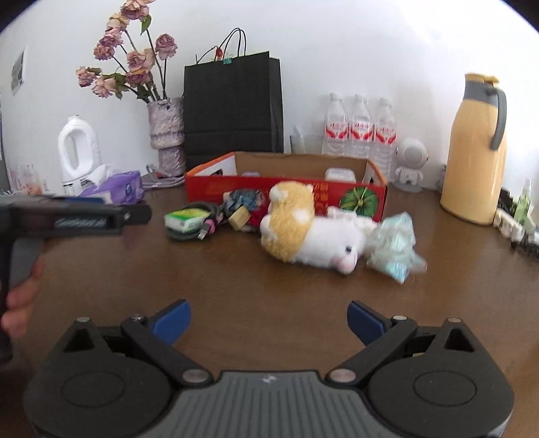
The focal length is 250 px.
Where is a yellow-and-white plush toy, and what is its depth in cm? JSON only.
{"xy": [294, 236], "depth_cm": 25.6}
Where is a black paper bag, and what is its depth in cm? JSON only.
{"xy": [232, 104], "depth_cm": 53.3}
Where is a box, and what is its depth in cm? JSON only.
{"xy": [302, 170], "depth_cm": 55.4}
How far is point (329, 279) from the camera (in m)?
0.259
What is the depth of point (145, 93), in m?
0.557
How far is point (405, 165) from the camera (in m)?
0.532
